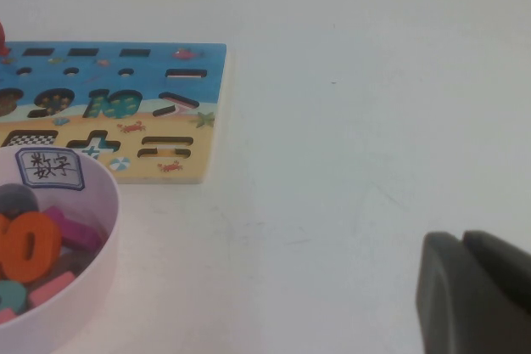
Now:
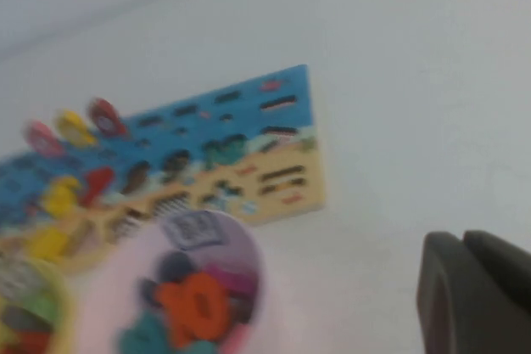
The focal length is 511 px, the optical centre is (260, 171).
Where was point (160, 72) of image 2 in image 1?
[69, 9]
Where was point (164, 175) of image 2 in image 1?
[37, 109]
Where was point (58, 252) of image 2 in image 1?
out of view
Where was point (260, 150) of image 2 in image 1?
[152, 113]
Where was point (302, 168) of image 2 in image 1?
[191, 141]
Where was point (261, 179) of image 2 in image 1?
[144, 140]
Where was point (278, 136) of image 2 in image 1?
[176, 104]
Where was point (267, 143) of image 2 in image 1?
[162, 107]
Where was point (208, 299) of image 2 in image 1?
[40, 243]
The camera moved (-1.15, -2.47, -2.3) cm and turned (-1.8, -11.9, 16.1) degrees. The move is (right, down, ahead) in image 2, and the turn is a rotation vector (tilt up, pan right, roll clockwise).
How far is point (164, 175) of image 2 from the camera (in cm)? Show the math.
Same point in image 1: (37, 109)
Lens distortion: small
Without the rotation = (37, 109) rotated by (1.8, 11.9, -16.1) degrees = (143, 144)
Disparity in y = 144 − 175 = -31 px
Pixels from centre = 144 − 171 = -27 px
Depth = (focal length × move down − pixels from centre × move ahead) / disparity = (511 × (-2.47) − (-27) × (-2.3)) / (-31) = (-1262.17 − 62.1) / (-31) = -1324.27 / (-31) = 42.7 cm
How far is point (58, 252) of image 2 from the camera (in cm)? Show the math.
Same point in image 1: out of view, so can't triangulate
Depth by eye ≈ 41.1 cm
